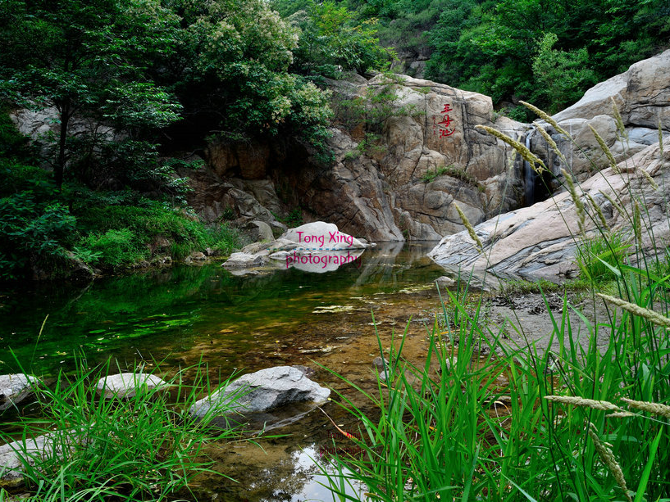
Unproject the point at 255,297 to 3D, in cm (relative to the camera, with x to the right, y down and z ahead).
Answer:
(-107, 63, 566)

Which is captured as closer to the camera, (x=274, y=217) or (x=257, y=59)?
(x=257, y=59)

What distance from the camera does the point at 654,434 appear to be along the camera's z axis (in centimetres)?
94

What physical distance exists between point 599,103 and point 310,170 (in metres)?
10.7

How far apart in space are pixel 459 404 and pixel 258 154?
16.5 meters

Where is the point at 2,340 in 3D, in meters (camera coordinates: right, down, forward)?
(-2.88, 0.77, 3.67)

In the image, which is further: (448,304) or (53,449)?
(448,304)

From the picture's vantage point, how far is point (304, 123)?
15300 millimetres

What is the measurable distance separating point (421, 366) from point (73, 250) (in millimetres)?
7348

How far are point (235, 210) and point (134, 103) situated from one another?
21.2ft

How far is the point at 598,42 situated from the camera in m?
18.1

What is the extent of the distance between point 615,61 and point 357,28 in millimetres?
11451

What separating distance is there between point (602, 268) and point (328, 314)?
2.72m

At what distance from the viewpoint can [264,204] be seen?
1678cm

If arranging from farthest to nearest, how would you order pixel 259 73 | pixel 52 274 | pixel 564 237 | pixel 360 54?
pixel 360 54
pixel 259 73
pixel 52 274
pixel 564 237

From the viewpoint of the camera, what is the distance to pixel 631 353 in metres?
1.02

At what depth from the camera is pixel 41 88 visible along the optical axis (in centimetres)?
756

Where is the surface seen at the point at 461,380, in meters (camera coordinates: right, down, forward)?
(0.33, 0.34, 1.10)

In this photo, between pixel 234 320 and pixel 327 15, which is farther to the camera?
pixel 327 15

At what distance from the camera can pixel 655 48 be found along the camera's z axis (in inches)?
634

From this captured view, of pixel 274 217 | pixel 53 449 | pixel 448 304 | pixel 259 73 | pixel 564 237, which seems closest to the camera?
pixel 53 449

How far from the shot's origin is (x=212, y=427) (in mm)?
1829

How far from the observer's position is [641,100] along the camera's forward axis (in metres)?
14.2
